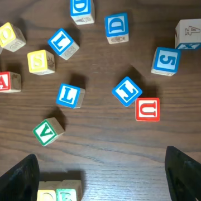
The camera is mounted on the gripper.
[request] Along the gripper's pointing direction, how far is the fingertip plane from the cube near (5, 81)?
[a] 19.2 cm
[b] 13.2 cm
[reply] a
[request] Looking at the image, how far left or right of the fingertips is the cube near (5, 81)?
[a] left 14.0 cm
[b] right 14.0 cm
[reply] a
